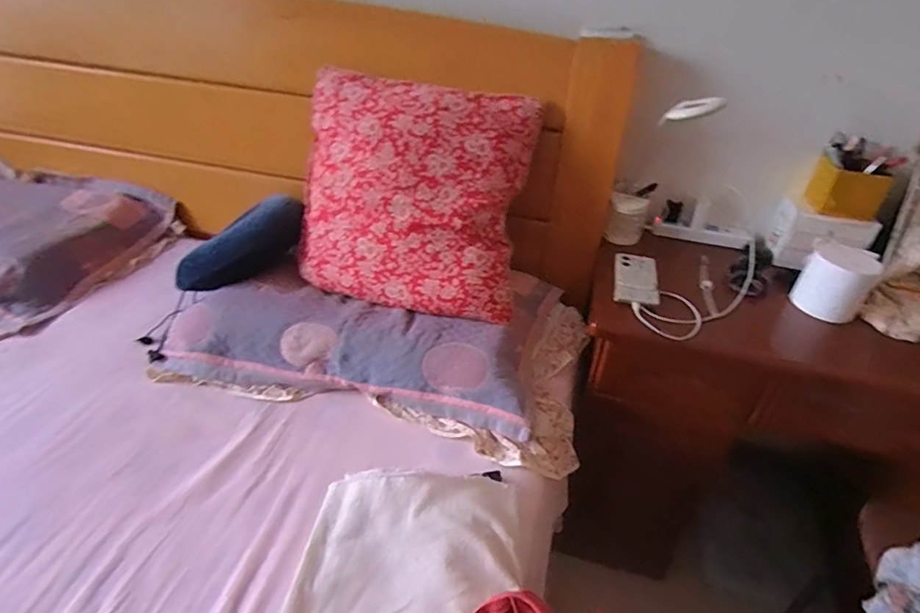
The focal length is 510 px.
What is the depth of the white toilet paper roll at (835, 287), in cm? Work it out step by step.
Edge pixels: (854, 247), (816, 319)
True span parallel to the image plane: about 14.6 cm
Apparent span = sqrt((854 - 816)^2 + (319 - 247)^2) = 81 px
Distance = focal length * true span / apparent span = 510 * 14.6 / 81 = 91.9 cm
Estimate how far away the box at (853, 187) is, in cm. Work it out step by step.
Edge pixels: (808, 179), (882, 204)
True span parallel to the image plane: about 15.2 cm
Apparent span = sqrt((882 - 808)^2 + (204 - 179)^2) = 78 px
Distance = focal length * true span / apparent span = 510 * 15.2 / 78 = 99.4 cm
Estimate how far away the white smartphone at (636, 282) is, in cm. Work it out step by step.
Edge pixels: (640, 255), (640, 305)
True span parallel to the image plane: about 9.2 cm
Apparent span = 305 - 255 = 50 px
Distance = focal length * true span / apparent span = 510 * 9.2 / 50 = 93.8 cm
